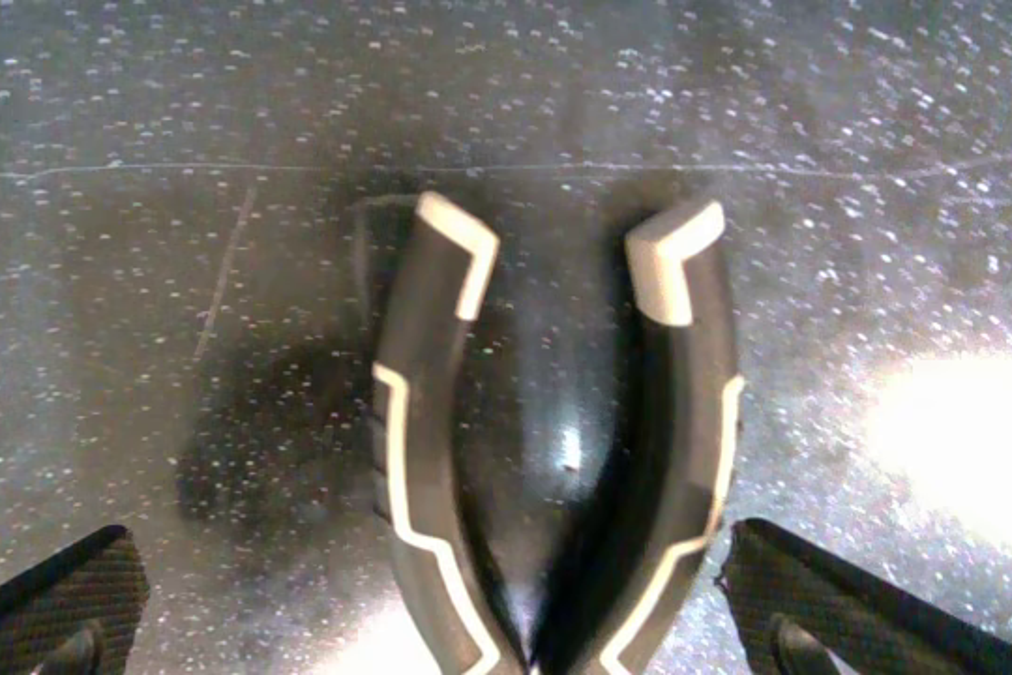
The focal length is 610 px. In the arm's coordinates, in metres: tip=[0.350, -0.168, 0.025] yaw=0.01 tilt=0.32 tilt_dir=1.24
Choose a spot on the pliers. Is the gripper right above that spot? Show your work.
Pliers: pixel (416, 450)
Spot straight below the gripper: (421, 564)
Offset right in the image ≈ -0.001 m
Offset up in the image ≈ 0.020 m
Image right, in the arm's axes = (cos(yaw), sin(yaw)) = (cos(0.01), sin(0.01)) = (1.000, 0.010)
Image up, in the arm's axes = (-sin(yaw), cos(yaw)) = (-0.010, 1.000)
Move = offset right × image right + offset up × image up = -0.001 × (1.000, 0.010) + 0.020 × (-0.010, 1.000) = (-0.001, 0.020) m
Goal = tip + move = (0.350, -0.168) + (-0.001, 0.020) = (0.349, -0.148) m
Distance to move = √((-0.001)² + 0.020²) = 0.02002 m
Lined up (within 0.02 m)? 0.02002 ≥ 0.02, so no
